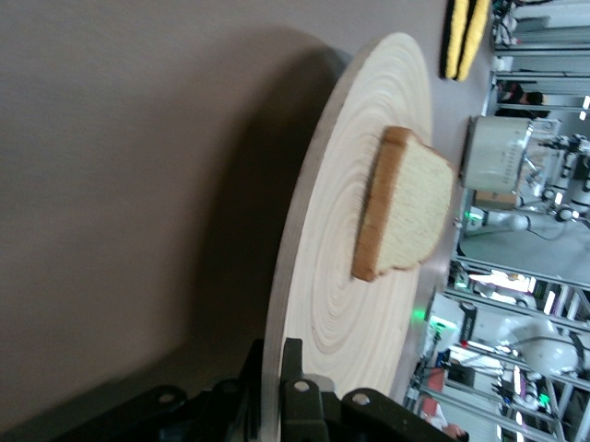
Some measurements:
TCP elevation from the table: 0.02 metres.
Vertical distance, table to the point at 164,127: 0.00 metres.
